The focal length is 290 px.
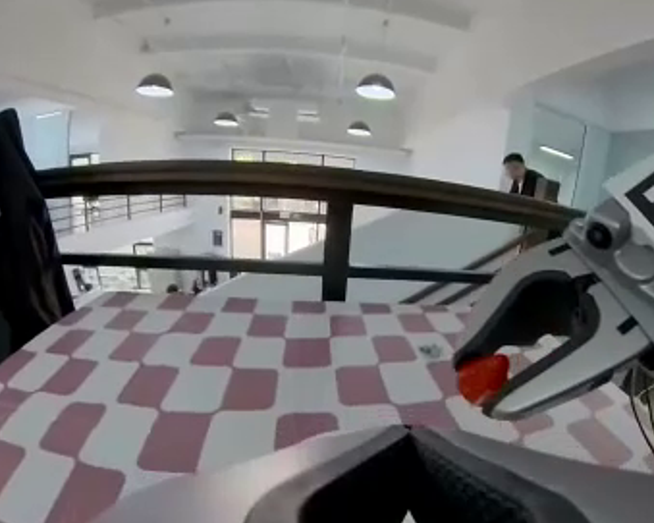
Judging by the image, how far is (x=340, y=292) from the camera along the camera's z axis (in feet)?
2.31

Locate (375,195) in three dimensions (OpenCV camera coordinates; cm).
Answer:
(10.4, -14.9, 64.5)

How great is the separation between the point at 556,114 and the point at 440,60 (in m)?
2.50

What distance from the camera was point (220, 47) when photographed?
4.62m

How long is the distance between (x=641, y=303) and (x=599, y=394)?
0.35 meters

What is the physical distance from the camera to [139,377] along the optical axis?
1.197 feet

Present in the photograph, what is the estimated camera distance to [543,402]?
4.35 inches

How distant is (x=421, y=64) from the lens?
4.62 metres

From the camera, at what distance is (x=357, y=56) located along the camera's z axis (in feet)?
15.55

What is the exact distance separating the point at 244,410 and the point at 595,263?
1.202 ft

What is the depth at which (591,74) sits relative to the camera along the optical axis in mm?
1465

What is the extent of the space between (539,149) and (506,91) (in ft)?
3.49

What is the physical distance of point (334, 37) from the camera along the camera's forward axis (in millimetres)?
4385

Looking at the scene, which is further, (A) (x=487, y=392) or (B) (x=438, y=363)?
(B) (x=438, y=363)

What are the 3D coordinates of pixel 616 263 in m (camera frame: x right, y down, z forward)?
(0.156, -0.003, 0.110)

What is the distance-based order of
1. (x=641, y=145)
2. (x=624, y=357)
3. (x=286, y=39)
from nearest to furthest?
1. (x=624, y=357)
2. (x=641, y=145)
3. (x=286, y=39)

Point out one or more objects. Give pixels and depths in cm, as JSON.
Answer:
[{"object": "dark railing", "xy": [311, 193], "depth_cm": 65.1}]

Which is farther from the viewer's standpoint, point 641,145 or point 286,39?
point 286,39
